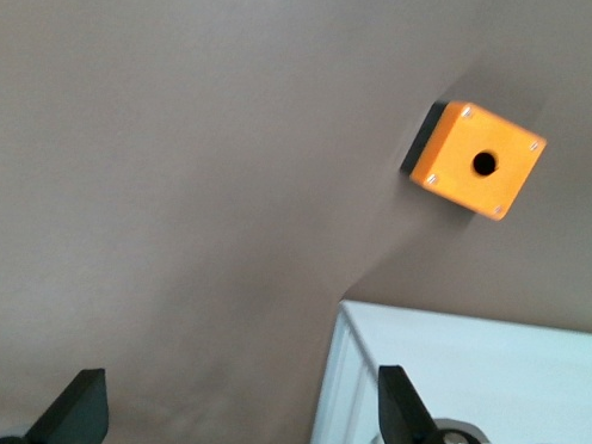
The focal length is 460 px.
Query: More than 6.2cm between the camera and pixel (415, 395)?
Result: yes
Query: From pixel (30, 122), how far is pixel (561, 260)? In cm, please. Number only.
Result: 52.4
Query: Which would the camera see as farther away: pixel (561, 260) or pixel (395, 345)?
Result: pixel (561, 260)
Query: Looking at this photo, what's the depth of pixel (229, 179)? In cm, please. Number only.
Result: 42.1
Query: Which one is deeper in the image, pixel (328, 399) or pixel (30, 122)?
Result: pixel (328, 399)
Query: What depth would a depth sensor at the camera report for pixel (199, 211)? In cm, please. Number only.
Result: 42.7
